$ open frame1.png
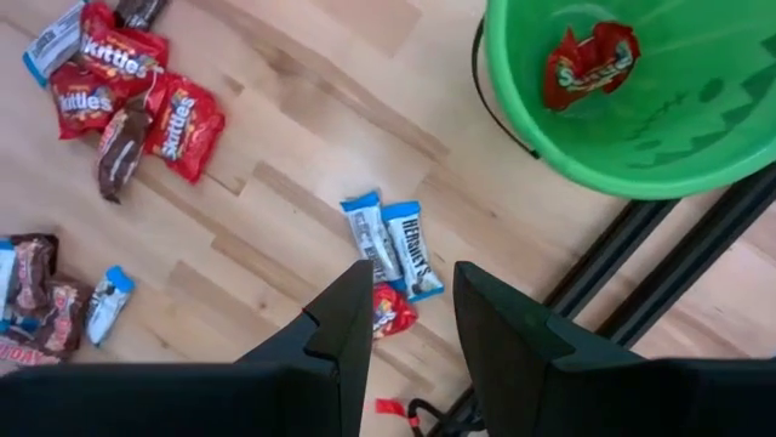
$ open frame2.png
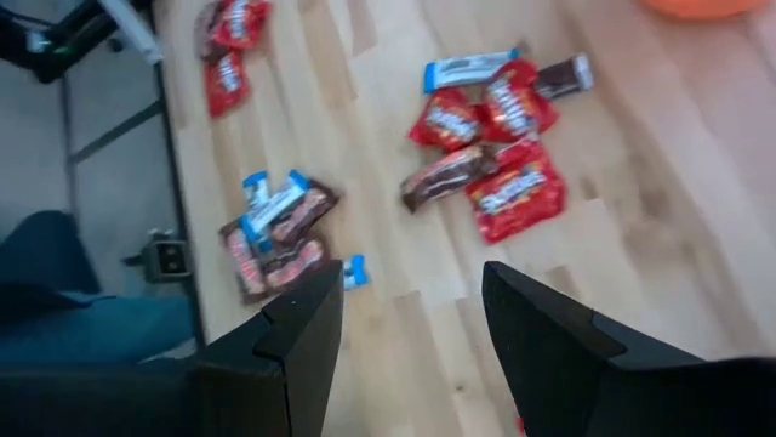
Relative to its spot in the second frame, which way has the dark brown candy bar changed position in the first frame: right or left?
Left
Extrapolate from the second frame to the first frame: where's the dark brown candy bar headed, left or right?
Left
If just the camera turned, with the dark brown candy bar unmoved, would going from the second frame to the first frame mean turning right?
Yes
